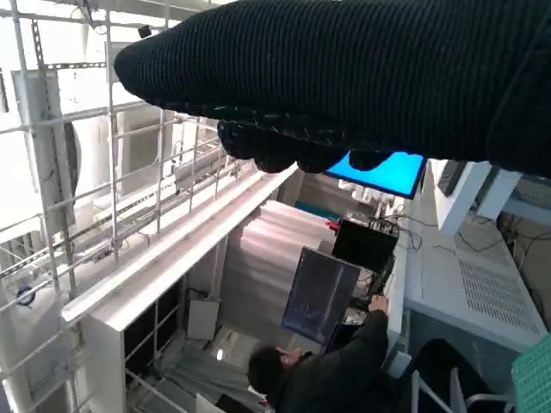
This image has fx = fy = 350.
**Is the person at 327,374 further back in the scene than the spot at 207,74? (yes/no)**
Yes

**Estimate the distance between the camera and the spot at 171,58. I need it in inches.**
3

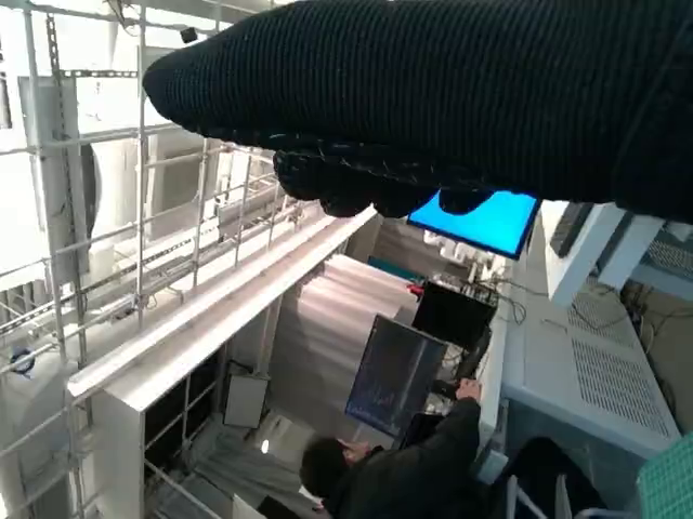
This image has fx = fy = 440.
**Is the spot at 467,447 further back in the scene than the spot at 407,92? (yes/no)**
Yes

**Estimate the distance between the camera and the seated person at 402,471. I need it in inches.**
44

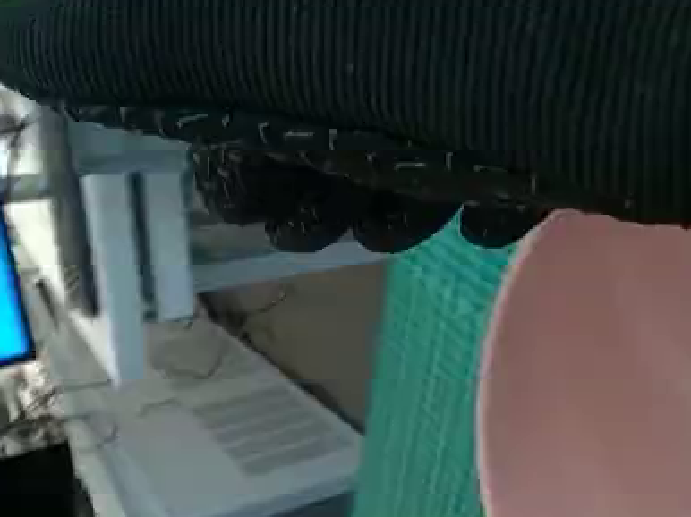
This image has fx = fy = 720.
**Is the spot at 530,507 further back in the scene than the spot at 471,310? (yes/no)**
No

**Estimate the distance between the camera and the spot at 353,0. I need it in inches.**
3

